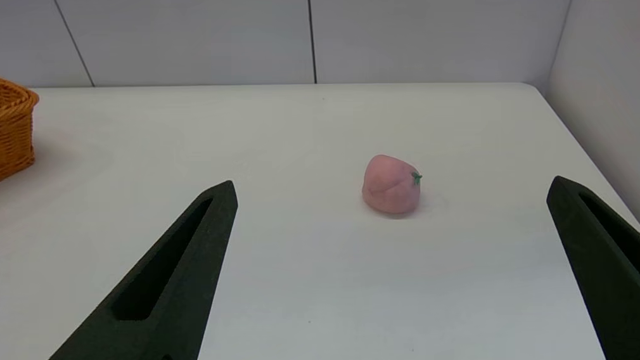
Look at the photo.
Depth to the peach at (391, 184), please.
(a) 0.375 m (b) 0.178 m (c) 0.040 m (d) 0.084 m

a

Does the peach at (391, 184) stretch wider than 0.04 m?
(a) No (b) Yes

b

